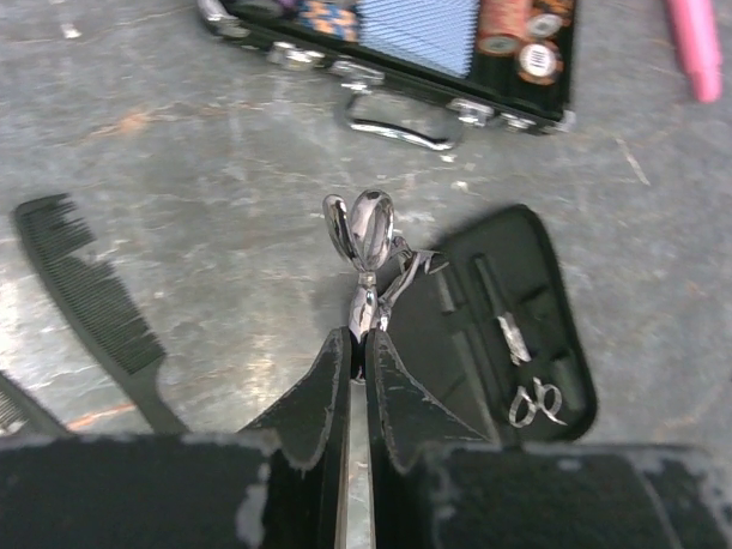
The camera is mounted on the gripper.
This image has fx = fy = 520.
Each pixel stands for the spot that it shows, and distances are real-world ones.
The spot at x=276, y=495 and the spot at x=11, y=414 sit about 0.316 meters from each other.
The distance from the camera to the spot at x=28, y=189 comes out to 0.283 meters.
From the lens, the spot at x=11, y=414 is about 0.281 meters away.
Along the camera's viewing axis, the spot at x=404, y=343 is 0.382 meters out.
The image puts the spot at x=404, y=441 at a depth of 0.072 meters.
The depth of the spot at x=276, y=495 is 0.034 meters.
